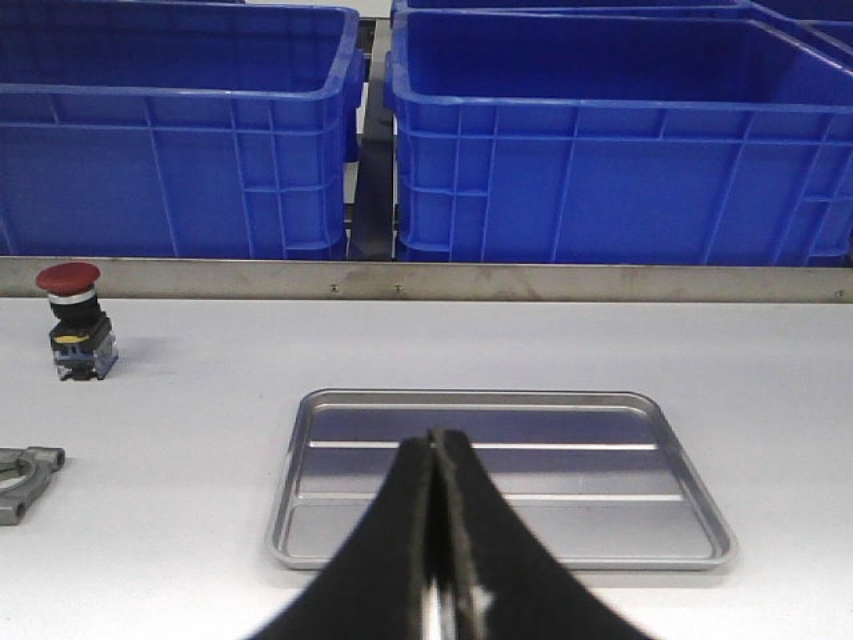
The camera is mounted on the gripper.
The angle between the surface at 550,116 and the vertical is 12°.
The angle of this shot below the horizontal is 29°.
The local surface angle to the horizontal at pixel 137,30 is 87°.
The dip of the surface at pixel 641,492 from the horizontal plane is 1°.
